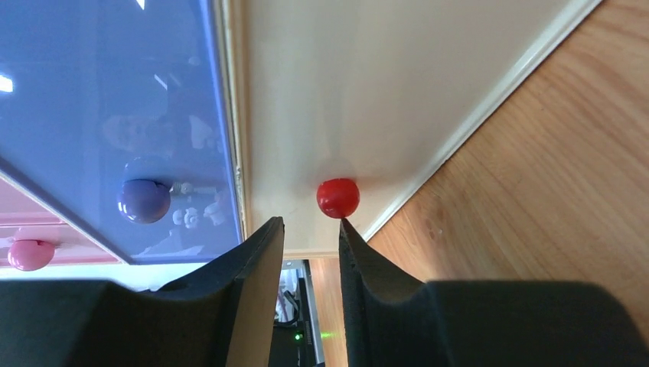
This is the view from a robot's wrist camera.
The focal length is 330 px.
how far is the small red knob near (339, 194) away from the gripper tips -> Around 2.5 centimeters
